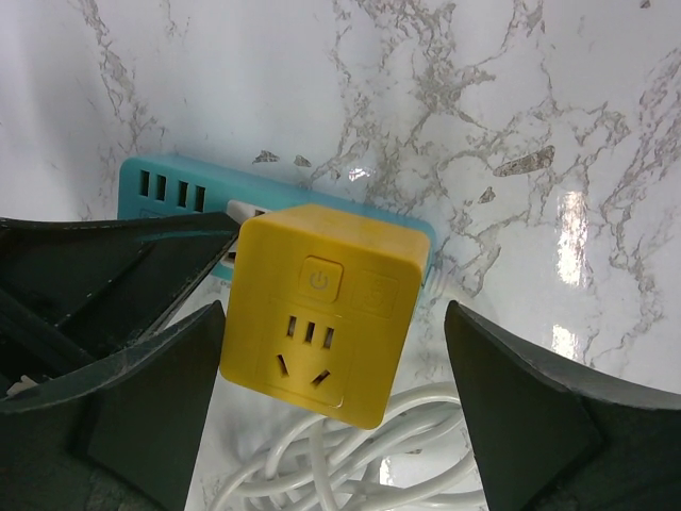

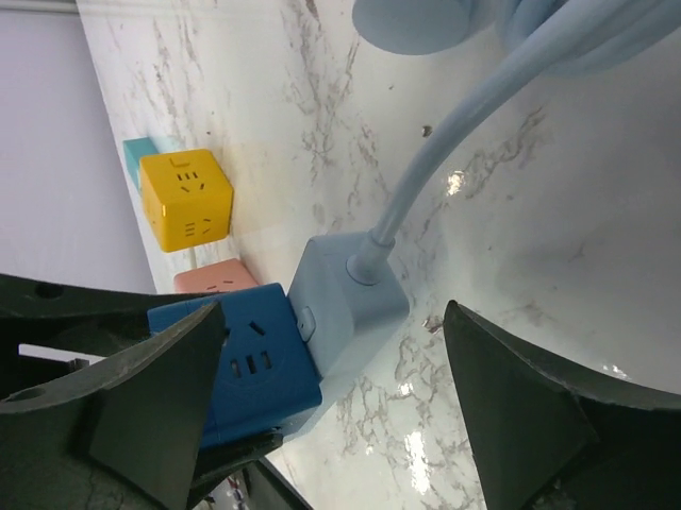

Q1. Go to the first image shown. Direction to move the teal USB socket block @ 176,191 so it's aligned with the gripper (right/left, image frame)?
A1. right

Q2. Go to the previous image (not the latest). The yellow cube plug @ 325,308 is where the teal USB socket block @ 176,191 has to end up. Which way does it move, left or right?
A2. right

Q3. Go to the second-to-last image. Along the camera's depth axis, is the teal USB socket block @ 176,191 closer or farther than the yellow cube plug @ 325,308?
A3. farther

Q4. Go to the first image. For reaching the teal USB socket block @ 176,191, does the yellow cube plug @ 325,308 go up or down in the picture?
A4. up

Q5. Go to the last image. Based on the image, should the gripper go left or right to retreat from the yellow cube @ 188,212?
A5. right

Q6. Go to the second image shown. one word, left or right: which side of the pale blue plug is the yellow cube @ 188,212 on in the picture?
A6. left

